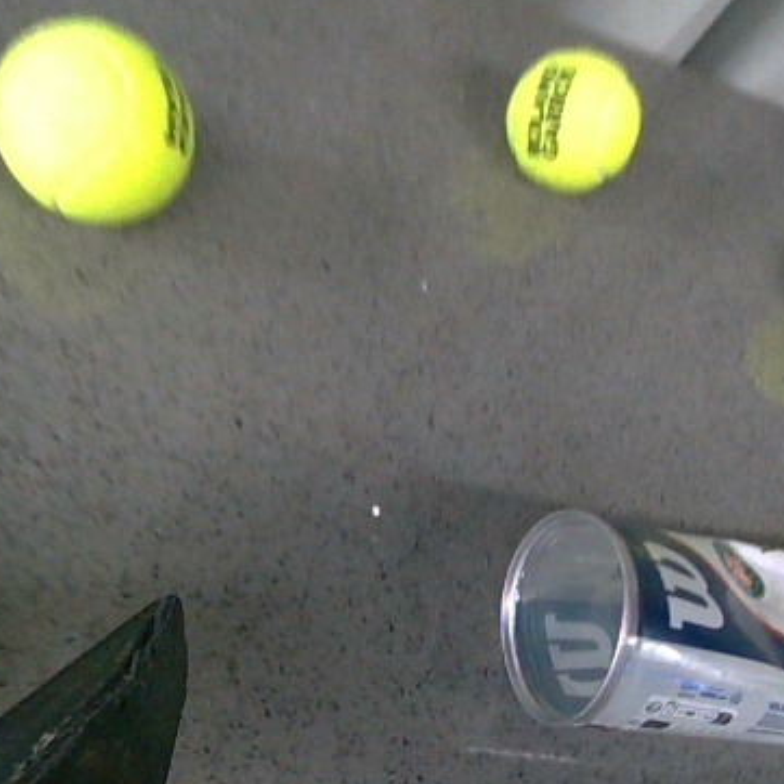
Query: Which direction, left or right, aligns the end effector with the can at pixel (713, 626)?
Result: The can at pixel (713, 626)? right.
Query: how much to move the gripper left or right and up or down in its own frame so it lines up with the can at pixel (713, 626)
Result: Go 8.2 cm to the right and 13.2 cm down.
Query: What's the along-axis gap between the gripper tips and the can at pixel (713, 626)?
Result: Still 15.1 cm.
